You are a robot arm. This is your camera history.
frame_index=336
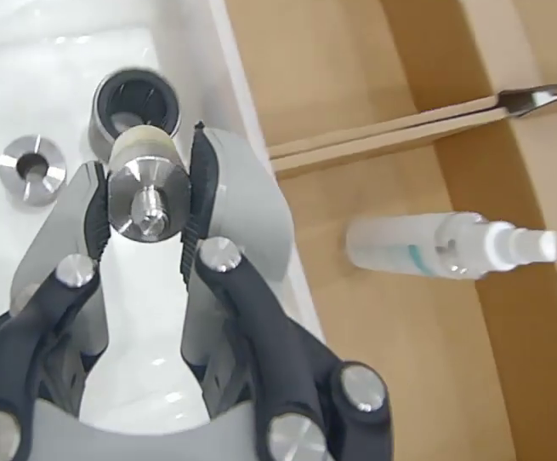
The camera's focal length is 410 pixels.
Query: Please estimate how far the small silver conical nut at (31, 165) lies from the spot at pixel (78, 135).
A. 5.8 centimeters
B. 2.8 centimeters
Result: A
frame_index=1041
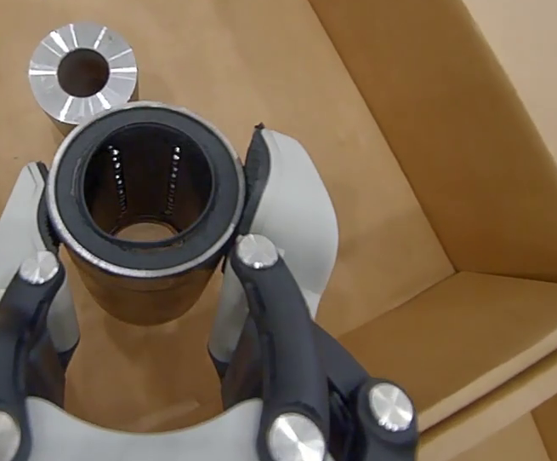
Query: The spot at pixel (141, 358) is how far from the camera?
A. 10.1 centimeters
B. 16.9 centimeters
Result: B
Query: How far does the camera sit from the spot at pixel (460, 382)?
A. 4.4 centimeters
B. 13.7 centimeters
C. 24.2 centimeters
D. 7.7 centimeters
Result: B
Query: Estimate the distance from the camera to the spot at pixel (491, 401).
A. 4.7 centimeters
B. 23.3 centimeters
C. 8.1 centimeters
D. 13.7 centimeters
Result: D
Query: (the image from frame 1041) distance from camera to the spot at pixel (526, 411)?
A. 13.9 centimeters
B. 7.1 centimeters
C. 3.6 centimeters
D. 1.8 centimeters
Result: A
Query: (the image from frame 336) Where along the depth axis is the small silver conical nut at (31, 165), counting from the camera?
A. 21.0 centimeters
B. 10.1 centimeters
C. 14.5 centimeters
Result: A
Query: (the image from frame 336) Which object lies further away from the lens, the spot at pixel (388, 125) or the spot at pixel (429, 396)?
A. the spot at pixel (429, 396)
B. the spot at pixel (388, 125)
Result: A
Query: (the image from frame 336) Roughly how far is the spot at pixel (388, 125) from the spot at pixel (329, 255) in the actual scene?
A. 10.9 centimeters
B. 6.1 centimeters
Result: A
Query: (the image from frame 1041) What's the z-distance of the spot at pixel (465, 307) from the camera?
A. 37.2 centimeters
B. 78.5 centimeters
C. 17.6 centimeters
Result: C
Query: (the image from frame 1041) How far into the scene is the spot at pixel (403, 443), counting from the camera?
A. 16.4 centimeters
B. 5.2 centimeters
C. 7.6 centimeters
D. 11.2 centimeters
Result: C
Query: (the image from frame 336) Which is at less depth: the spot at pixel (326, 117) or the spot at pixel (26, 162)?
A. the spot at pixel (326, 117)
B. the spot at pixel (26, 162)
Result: B
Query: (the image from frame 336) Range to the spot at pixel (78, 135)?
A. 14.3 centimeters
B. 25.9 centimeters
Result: B
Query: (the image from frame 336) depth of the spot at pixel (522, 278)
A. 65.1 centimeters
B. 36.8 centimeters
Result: B
